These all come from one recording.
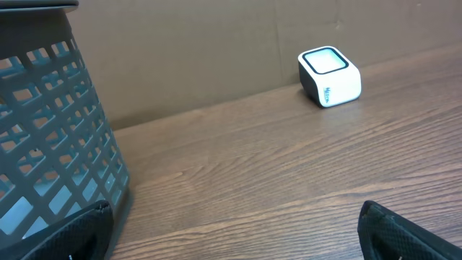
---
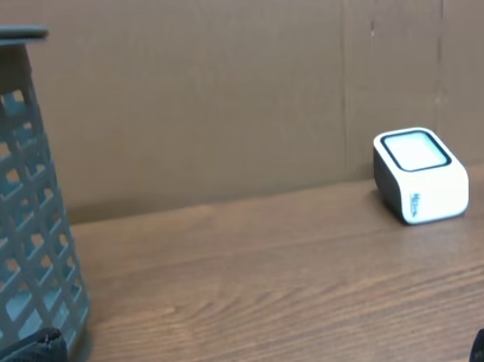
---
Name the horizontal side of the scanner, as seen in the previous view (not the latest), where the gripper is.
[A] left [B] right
A
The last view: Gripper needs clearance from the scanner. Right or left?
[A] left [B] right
A
